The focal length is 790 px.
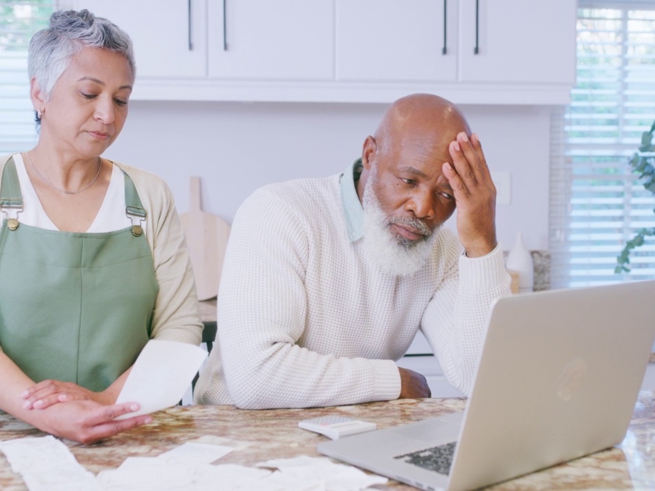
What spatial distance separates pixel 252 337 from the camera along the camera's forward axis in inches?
54.7

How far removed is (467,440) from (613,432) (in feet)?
1.12

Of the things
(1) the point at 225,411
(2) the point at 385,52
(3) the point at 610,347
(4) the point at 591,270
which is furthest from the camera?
(4) the point at 591,270

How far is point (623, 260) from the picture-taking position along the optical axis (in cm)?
274

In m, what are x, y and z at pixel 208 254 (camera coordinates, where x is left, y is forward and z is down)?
(0.43, 2.86, 0.03)

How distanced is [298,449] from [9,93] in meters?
2.27

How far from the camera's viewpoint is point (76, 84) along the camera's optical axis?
57.4 inches

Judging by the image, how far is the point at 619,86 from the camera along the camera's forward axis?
3.19m

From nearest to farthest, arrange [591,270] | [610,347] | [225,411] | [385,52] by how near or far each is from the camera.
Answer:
[610,347] < [225,411] < [385,52] < [591,270]

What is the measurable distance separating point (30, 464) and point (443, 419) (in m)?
0.60

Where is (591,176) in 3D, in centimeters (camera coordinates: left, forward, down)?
(-107, 319, -28)

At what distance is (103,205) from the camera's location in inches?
59.9

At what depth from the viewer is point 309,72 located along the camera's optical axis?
264 cm

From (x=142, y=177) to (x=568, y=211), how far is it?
2089 mm

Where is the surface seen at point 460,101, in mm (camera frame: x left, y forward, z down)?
(-462, 2722, -497)

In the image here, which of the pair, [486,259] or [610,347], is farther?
[486,259]

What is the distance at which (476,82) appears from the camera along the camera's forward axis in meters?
2.74

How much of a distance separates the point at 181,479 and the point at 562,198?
2540 mm

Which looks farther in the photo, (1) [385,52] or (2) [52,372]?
(1) [385,52]

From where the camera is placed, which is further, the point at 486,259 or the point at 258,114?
the point at 258,114

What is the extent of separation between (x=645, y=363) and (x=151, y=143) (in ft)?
7.20

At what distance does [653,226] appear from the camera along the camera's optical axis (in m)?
3.24

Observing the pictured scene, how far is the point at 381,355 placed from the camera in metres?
1.66
